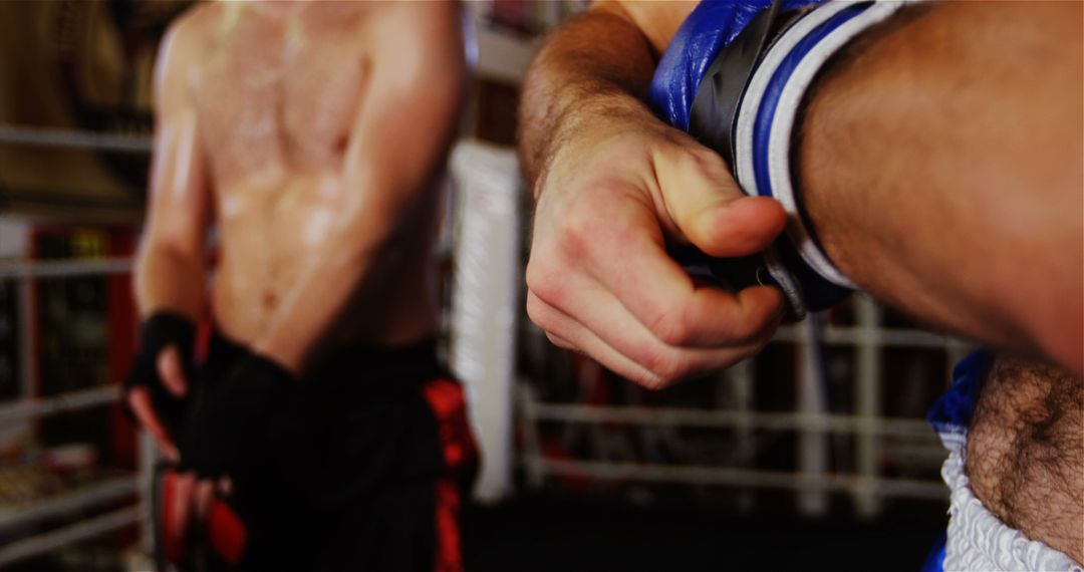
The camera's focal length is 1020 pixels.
What distance is the white rope at (x=746, y=479) from the camera at?
(A) 4.81m
(B) 2.45m
B
In this image, which is closer: point (x=961, y=158) or the black hand wrap at (x=149, y=366)?
(A) point (x=961, y=158)
(B) the black hand wrap at (x=149, y=366)
A
Where along the depth axis is point (x=953, y=85), counting from the camera?
(A) 1.03m
(B) 0.62m
B
I'm trying to figure out how much farther back point (x=70, y=14) is than point (x=324, y=37). Any idea?
(A) 1.57m
(B) 0.87m
(C) 0.48m
B
What's the length of the vector from the white rope at (x=746, y=479) to the black hand wrap at (x=149, y=366)?
(A) 1.48m
(B) 2.44m
A
